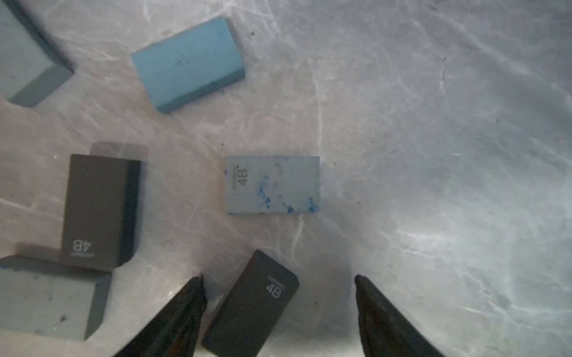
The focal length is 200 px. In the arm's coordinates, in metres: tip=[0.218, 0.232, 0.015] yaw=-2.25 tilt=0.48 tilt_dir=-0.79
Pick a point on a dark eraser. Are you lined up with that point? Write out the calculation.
Dark eraser: at (250, 305)
Where the gripper would land: (280, 288)
Error right in the image ≈ -0.014 m
Error up in the image ≈ -0.005 m
Image right, in the arm's axes = (cos(yaw), sin(yaw)) = (cos(-2.25), sin(-2.25)) = (-0.628, -0.778)
Image up, in the arm's axes = (-sin(yaw), cos(yaw)) = (0.778, -0.628)
Move = error right · image right + error up · image up = -0.014 · (-0.628, -0.778) + (-0.005) · (0.778, -0.628) = (0.005, 0.014) m
Target = tip + move = (0.218, 0.232) + (0.005, 0.014) = (0.223, 0.246) m
Length of the move = √(0.005² + 0.014²) = 0.015 m
Lined up (within 0.02 m)? 0.015 < 0.02, so yes
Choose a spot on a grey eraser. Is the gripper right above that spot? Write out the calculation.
Grey eraser: at (47, 302)
Where the gripper would land: (280, 288)
Error right in the image ≈ -0.099 m
Error up in the image ≈ 0.000 m
Image right, in the arm's axes = (cos(yaw), sin(yaw)) = (cos(-2.25), sin(-2.25)) = (-0.628, -0.778)
Image up, in the arm's axes = (-sin(yaw), cos(yaw)) = (0.778, -0.628)
Move = error right · image right + error up · image up = -0.099 · (-0.628, -0.778) + 0.000 · (0.778, -0.628) = (0.062, 0.077) m
Target = tip + move = (0.218, 0.232) + (0.062, 0.077) = (0.280, 0.309) m
Length of the move = √(0.062² + 0.077²) = 0.099 m
Lined up (within 0.02 m)? 0.099 ≥ 0.02, so no
